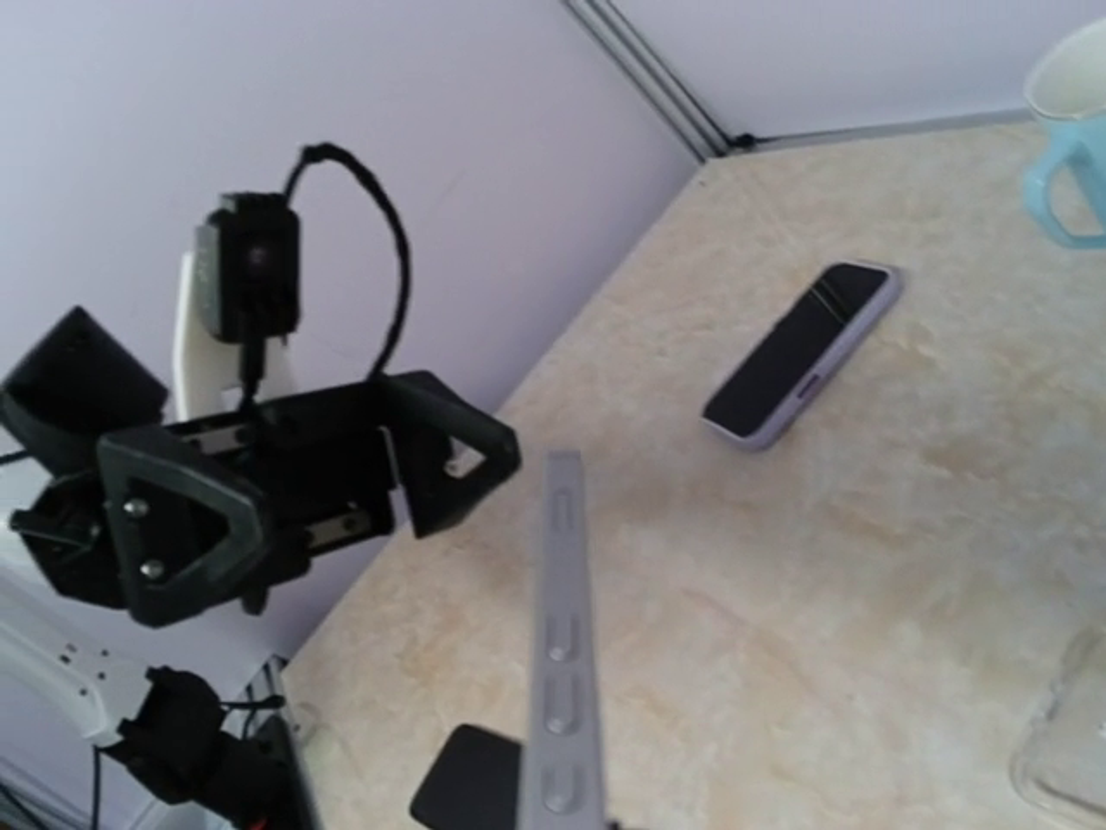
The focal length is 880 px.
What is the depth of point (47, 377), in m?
0.333
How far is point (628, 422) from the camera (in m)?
0.685
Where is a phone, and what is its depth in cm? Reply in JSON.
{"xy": [788, 367], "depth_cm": 55.7}
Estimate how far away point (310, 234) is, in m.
0.827
